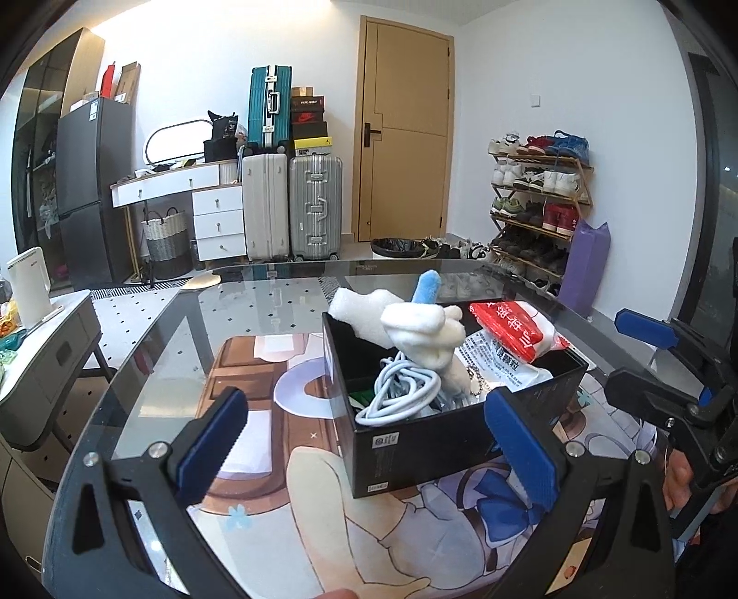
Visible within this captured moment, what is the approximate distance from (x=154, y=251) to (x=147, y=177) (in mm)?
529

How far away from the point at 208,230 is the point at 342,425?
6.147 ft

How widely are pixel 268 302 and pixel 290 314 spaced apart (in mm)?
55

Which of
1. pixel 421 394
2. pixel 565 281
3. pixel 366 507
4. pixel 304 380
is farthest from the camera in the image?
pixel 565 281

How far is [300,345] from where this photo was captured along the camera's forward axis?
30.4 centimetres

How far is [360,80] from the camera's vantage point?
1.810 meters

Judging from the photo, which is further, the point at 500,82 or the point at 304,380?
the point at 500,82

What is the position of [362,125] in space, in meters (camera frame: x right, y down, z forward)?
(-0.039, -1.512, 2.016)

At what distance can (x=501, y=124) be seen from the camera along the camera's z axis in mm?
1683

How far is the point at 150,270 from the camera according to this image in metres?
1.615

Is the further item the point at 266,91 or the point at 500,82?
the point at 500,82

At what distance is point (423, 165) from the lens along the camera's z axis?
2.339m

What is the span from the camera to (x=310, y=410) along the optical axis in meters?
0.220

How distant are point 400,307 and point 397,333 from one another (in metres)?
0.013

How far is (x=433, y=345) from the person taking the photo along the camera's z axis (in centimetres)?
14.3

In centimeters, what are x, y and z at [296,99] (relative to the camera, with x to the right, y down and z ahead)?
(-49.4, -144.5, 154.9)

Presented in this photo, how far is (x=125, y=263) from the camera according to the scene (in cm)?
153.9

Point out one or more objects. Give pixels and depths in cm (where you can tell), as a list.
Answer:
- white plush toy (418, 330): 13.8 cm
- coiled pale-blue cable (396, 391)
- table (152, 350): 27.2 cm
- anime-print mat (295, 466): 17.0 cm
- red-and-white packet (512, 330): 17.6 cm
